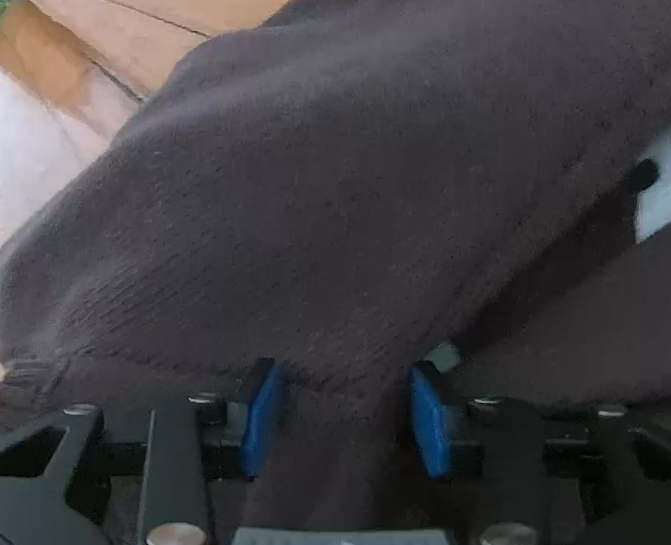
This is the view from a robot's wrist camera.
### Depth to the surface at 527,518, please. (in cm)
6.5

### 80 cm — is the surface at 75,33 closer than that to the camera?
yes

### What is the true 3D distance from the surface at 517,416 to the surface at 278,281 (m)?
0.066

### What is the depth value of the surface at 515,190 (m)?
0.123

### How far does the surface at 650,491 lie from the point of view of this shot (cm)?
6.5

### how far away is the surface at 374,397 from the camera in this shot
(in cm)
12.6

